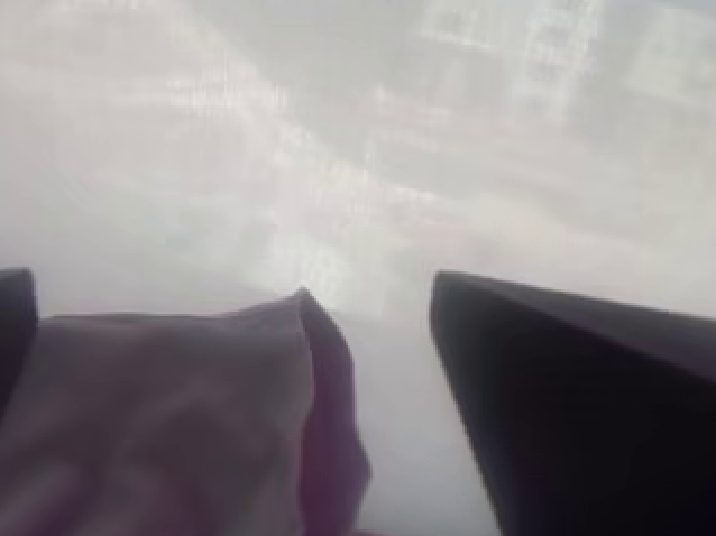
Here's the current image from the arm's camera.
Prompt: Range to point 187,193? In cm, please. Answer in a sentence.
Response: The depth of point 187,193 is 40 centimetres.

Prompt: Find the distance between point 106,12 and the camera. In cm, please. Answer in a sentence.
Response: Looking through the camera, point 106,12 is about 38 centimetres away.

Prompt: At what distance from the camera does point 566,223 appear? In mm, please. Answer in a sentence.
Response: Relative to the camera, point 566,223 sits at a depth of 406 millimetres.

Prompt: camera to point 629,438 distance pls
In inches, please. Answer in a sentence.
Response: Point 629,438 has a depth from the camera of 3 inches.

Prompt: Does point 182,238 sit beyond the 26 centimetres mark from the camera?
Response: yes

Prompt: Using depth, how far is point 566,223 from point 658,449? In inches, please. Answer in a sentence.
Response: Point 658,449 lies at a distance from point 566,223 of about 14 inches.

